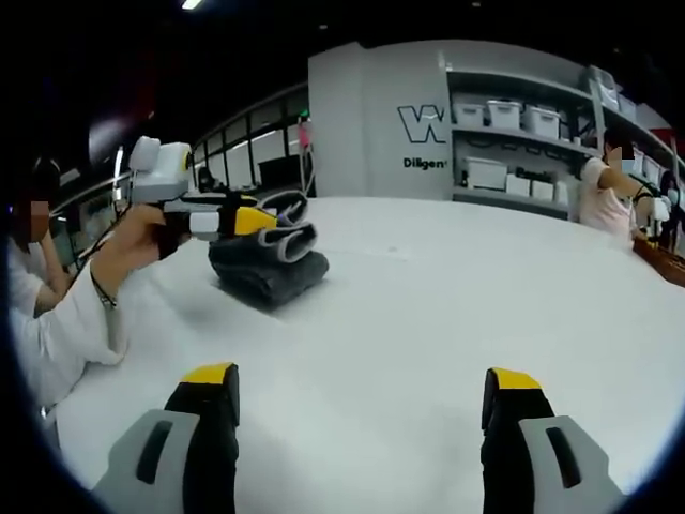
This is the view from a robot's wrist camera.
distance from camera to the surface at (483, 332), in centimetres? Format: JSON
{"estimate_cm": 18.9}
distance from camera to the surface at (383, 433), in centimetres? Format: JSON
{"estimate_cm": 11.6}
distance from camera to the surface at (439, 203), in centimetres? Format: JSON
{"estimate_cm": 79.9}
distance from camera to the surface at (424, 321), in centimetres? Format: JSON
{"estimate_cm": 21.7}
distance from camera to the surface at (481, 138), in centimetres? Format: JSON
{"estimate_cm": 187.1}
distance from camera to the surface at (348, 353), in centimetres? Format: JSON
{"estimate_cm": 18.6}
